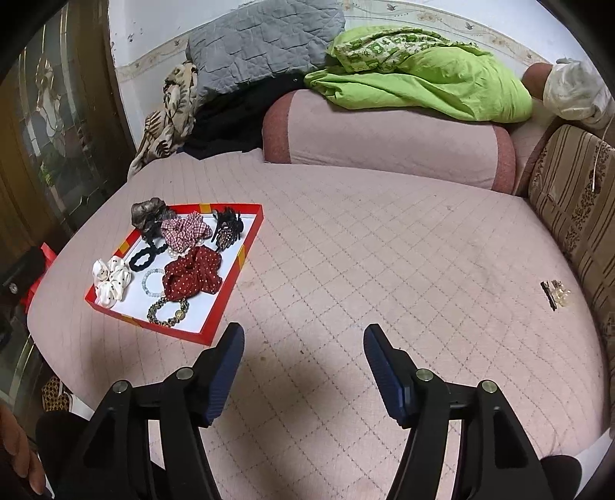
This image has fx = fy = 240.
**Question:** Please tell me the depth of the red-rimmed tray at pixel (231, 285) as seen from the camera. Reply in plain English.
**Answer:** About 31.1 cm.

**Question:** I'm trying to tell which is farther from the camera, the white scrunchie at pixel (110, 281) or pixel (336, 71). Reply in plain English.
**Answer:** Farther: pixel (336, 71)

**Question:** How far is the red dotted scrunchie at pixel (192, 274) from where the picture was taken? Reply in plain English.
**Answer:** Maybe 29.8 cm.

**Question:** Do you think pixel (171, 105) or pixel (185, 247) is closer to the camera? Reply in plain English.
**Answer:** Pixel (185, 247) is nearer the lens.

**Question:** Please report the distance between the lens and the pink bolster at pixel (388, 142). Reply in plain English.
**Answer:** The pink bolster at pixel (388, 142) sits about 54.5 cm away.

**Question:** Out of pixel (463, 259) and pixel (334, 387), which is closer in? Reply in plain English.
**Answer:** pixel (334, 387)

**Question:** Given 50 cm, is pixel (165, 139) nearer the camera than that? (yes/no)
**Answer:** No.

**Question:** Can you tell how far pixel (156, 210) is from the camera? Reply in plain English.
**Answer:** I'd say 41.2 cm.

